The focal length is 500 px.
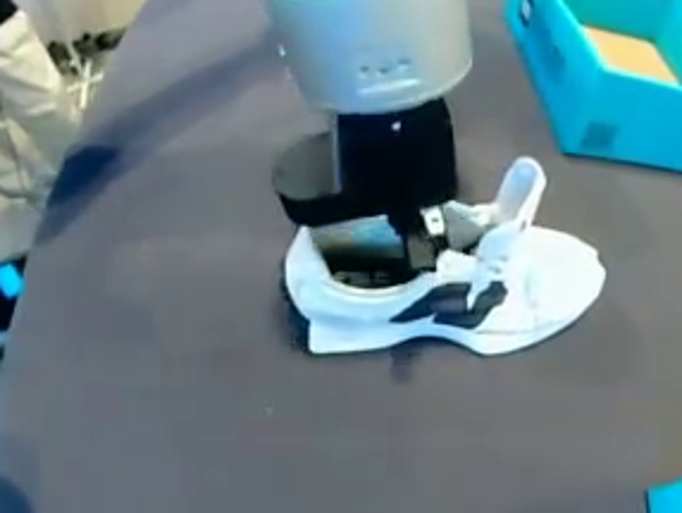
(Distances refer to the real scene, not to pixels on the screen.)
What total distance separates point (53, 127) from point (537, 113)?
129.4cm

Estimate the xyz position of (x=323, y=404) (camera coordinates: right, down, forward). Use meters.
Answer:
(-0.016, 0.125, 0.415)

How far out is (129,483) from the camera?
1.250 feet

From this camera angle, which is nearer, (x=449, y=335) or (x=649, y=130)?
(x=449, y=335)

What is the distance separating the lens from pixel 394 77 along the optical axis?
0.750ft

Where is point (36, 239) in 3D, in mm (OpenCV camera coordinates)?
(-371, -45, 542)

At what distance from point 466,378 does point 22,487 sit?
439 millimetres

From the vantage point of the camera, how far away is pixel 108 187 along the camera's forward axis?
57.5cm

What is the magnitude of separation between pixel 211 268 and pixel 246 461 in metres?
0.20

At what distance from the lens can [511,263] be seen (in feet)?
1.28

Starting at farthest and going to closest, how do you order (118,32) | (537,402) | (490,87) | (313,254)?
(118,32) > (490,87) > (537,402) > (313,254)

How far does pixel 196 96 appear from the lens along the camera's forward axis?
0.66 meters

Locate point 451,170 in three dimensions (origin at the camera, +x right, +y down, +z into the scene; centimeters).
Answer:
(6.5, -5.4, 29.9)

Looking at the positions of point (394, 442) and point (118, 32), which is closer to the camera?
point (394, 442)

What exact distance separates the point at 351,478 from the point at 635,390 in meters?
0.28

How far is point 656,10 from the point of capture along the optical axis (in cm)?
70.9

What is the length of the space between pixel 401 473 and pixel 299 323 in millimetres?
165

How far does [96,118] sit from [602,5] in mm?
830

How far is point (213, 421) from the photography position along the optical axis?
41.0 cm

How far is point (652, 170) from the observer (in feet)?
1.89

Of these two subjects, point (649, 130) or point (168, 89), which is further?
point (168, 89)

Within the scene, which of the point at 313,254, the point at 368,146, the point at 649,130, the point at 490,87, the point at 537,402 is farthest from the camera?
the point at 490,87

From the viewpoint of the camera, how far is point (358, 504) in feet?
1.20
